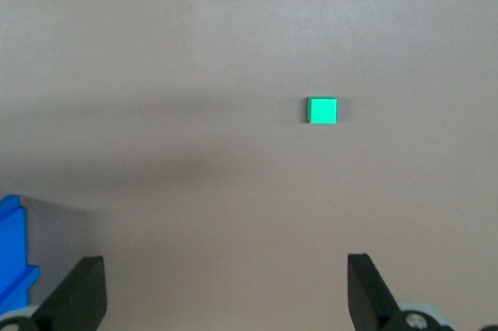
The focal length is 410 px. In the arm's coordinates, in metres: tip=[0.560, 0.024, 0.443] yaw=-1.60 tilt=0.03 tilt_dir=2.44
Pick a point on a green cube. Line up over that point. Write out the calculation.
Green cube: pixel (321, 106)
Spot straight below the gripper: (250, 107)
Gap right in the picture ~ 0.101 m
Gap up in the picture ~ 0.004 m
Picture right, in the arm's axes = (cos(yaw), sin(yaw)) = (cos(-1.60), sin(-1.60)) = (-0.029, -1.000)
Picture up, in the arm's axes = (-sin(yaw), cos(yaw)) = (1.000, -0.029)
Move = gap right * picture right + gap up * picture up = 0.101 * (-0.029, -1.000) + 0.004 * (1.000, -0.029) = (0.001, -0.101) m
New position = tip + move = (0.560, 0.024) + (0.001, -0.101) = (0.561, -0.077) m
Length of the move = sqrt(0.001**2 + (-0.101)**2) = 0.101 m
Already lined up (within 0.02 m)? 0.101 >= 0.02, so no
